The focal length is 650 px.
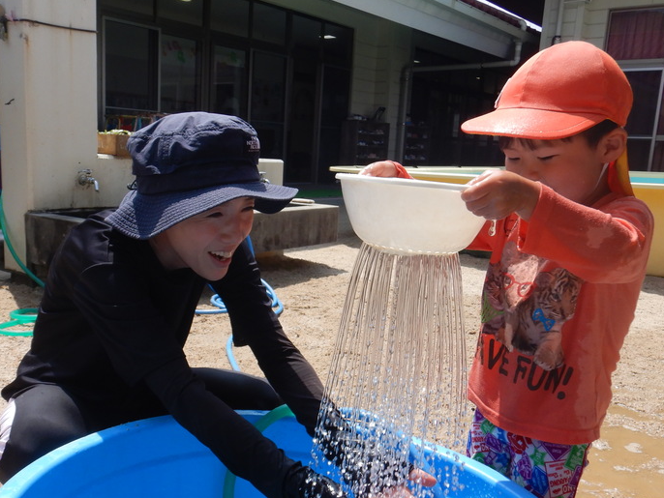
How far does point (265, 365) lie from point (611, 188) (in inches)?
34.8

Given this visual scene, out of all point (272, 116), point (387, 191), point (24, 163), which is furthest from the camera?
point (272, 116)

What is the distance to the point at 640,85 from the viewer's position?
9152 mm

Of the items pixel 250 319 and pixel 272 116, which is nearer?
pixel 250 319

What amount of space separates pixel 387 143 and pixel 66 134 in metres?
9.09

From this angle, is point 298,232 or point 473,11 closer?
point 298,232

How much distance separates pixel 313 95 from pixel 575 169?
33.9 ft

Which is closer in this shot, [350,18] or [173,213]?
[173,213]

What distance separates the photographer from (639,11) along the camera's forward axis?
9.01m

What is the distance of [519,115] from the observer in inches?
48.7

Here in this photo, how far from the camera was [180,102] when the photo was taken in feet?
30.0

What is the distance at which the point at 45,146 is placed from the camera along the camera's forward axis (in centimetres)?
387

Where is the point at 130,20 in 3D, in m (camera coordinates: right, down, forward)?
(-2.52, -2.83, 8.16)

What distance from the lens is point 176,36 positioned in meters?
8.79

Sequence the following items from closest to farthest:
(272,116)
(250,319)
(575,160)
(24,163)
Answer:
(575,160) → (250,319) → (24,163) → (272,116)

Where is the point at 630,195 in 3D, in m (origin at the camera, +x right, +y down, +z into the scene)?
(0.59, -0.10, 1.36)

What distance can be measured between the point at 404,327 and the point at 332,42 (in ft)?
35.7

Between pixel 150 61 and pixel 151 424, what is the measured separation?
308 inches

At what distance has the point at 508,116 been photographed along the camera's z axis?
124 cm

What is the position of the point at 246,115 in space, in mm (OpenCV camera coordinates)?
(-1315, -2024, 10039)

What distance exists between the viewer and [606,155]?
4.26 feet

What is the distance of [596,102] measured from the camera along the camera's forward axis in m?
1.23

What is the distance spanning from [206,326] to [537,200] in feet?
8.84
